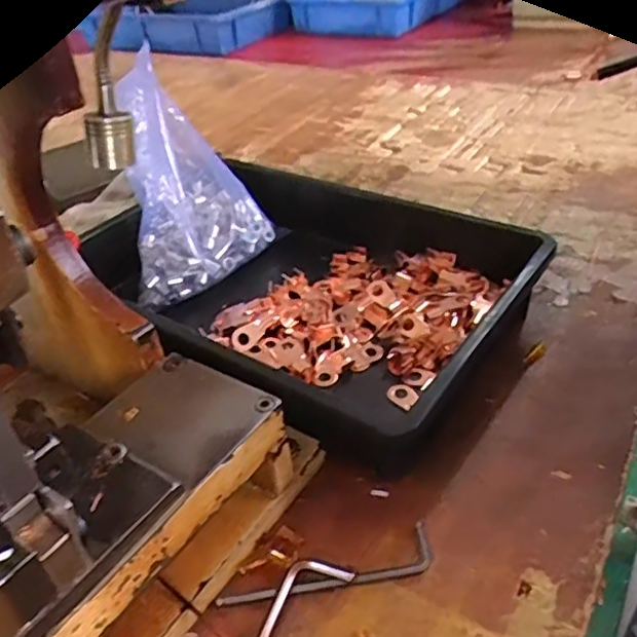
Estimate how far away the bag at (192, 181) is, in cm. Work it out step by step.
Edge pixels: (119, 79), (245, 263)
Actual size ≈ 20.2 cm
Size in the image = sqrt((245 - 119)^2 + (263 - 79)^2) = 223 px
Focal length ≈ 630 px
Depth = focal length * actual size / size in the image = 630 * 20.2 / 223 = 57.1 cm
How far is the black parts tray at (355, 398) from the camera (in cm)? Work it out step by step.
Edge pixels: (82, 247), (492, 347)
Actual size ≈ 34.1 cm
Size in the image = sqrt((492 - 82)^2 + (347 - 247)^2) = 422 px
Depth = focal length * actual size / size in the image = 630 * 34.1 / 422 = 50.9 cm
